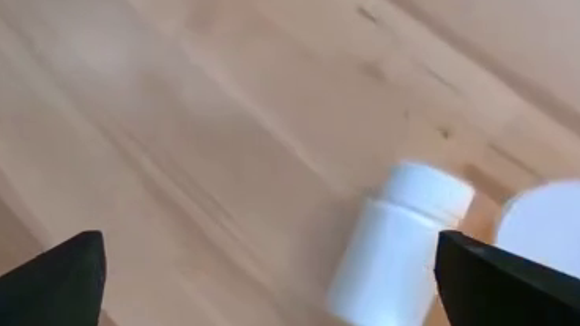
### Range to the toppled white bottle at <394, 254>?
20.6 centimeters

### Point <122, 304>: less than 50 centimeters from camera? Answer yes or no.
Yes

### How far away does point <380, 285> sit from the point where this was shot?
20.5 centimeters

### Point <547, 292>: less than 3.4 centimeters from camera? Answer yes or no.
No

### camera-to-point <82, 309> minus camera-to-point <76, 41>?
-22.1 centimeters

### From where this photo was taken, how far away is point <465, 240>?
10.6 centimeters

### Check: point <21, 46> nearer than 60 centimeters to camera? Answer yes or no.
Yes

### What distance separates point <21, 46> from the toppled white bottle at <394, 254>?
27.1 centimeters

